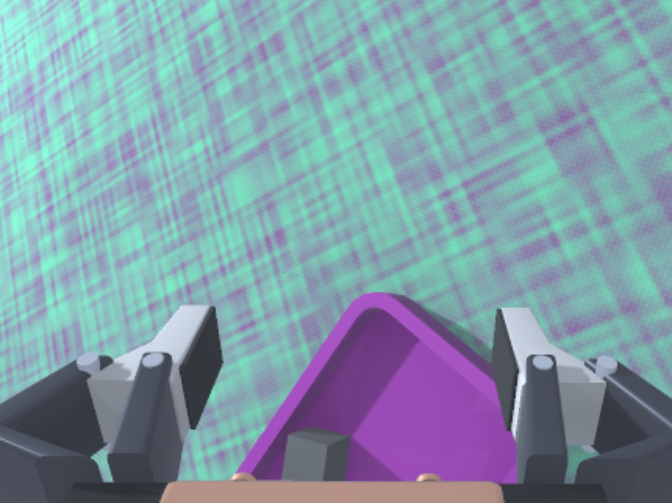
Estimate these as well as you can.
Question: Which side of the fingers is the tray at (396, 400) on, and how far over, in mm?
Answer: Estimate: 11 millimeters to the right.

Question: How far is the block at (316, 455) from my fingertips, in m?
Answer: About 0.082 meters.

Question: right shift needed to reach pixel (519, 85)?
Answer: Yes

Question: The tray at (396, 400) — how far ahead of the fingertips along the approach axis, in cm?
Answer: I'd say 4.1 centimeters.

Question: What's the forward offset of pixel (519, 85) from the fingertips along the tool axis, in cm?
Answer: 9.9 centimeters along the approach axis.

